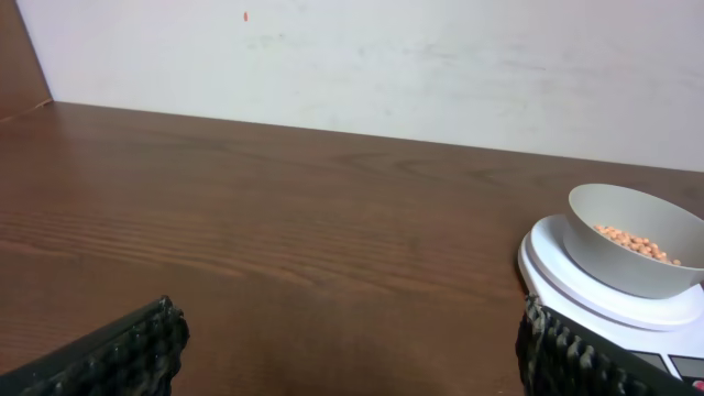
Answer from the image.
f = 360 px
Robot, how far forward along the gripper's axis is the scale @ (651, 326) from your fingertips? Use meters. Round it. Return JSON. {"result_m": 0.13}
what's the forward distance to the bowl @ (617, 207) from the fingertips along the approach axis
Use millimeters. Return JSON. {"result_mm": 238}
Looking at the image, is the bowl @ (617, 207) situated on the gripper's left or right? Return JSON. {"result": "right"}
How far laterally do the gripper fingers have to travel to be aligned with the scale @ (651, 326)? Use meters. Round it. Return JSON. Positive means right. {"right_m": 0.23}
